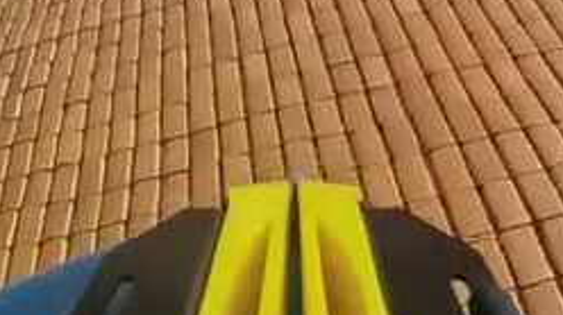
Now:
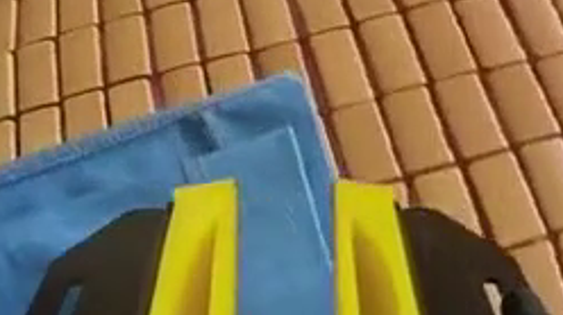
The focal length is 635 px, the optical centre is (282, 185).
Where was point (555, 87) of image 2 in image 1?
out of view
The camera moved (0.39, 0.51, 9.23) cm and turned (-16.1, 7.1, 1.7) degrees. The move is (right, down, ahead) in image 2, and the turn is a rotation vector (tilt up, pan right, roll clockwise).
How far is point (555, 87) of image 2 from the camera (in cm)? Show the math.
In image 1: out of view, so can't triangulate
Depth by eye ≈ 25.7 cm
